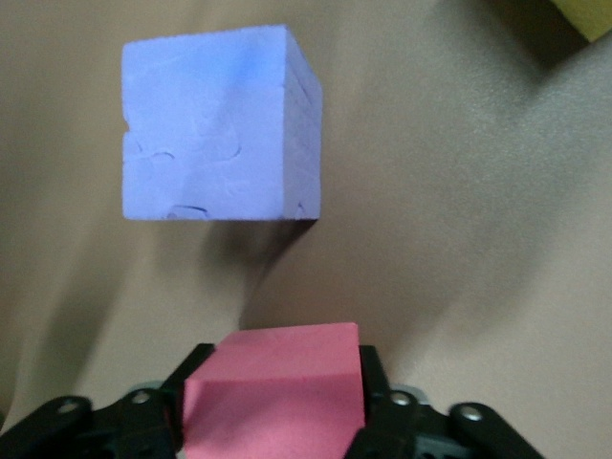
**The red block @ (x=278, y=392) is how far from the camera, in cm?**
11 centimeters

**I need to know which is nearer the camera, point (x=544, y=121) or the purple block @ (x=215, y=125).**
The purple block @ (x=215, y=125)

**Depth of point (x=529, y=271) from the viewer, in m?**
0.15 meters

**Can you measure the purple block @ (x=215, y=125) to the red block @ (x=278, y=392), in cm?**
9 centimeters

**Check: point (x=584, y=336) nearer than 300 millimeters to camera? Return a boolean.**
True

